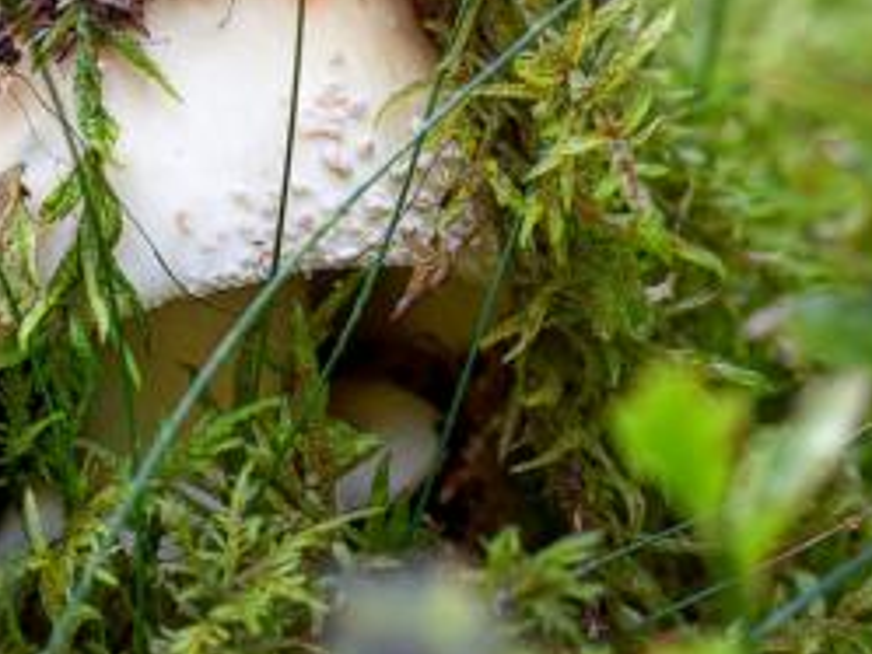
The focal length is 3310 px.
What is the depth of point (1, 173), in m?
0.377
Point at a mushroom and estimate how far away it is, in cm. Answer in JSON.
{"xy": [194, 194], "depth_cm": 37.1}
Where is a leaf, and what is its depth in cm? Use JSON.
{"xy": [789, 470], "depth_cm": 29.7}
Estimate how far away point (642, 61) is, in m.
0.404
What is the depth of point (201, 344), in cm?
38.9
